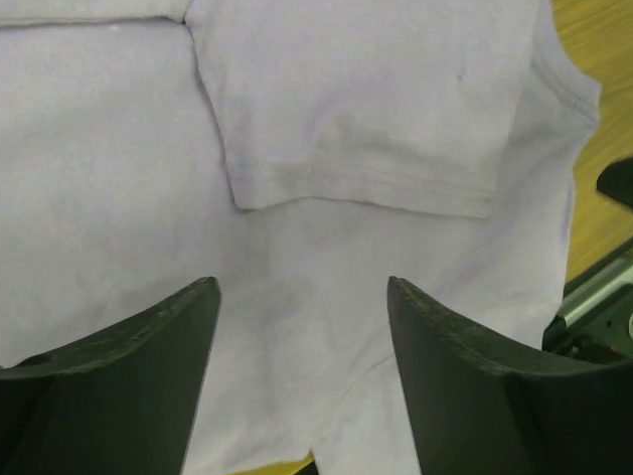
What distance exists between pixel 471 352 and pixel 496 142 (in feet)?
0.721

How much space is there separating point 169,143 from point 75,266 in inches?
2.73

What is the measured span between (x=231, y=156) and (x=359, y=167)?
0.072 m

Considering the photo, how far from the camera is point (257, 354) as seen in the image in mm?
218

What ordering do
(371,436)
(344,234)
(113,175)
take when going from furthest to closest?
1. (371,436)
2. (344,234)
3. (113,175)

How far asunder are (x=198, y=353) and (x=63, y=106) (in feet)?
0.395

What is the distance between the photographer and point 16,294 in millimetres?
168

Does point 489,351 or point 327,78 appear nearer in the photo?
point 489,351

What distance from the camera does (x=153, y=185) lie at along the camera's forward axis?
7.18 inches

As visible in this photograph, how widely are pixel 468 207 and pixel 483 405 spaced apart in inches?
8.44

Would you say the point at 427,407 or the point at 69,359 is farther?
the point at 427,407

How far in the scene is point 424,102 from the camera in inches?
9.11

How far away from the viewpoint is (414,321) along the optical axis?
0.108 meters

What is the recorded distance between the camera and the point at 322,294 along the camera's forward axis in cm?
22.8

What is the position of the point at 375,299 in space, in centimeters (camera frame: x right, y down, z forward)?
(3.7, 3.8, 24.3)

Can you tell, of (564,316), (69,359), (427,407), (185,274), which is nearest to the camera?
(69,359)

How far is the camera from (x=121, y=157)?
6.89 inches

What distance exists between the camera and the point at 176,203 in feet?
0.617

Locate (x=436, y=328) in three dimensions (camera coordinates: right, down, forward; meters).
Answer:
(0.028, 0.022, 0.093)

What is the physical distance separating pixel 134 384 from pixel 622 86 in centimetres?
37.5

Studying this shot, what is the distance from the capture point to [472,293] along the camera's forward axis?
0.274 meters

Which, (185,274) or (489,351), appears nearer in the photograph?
(489,351)

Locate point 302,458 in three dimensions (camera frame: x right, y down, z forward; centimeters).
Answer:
(-0.9, 13.8, 24.2)
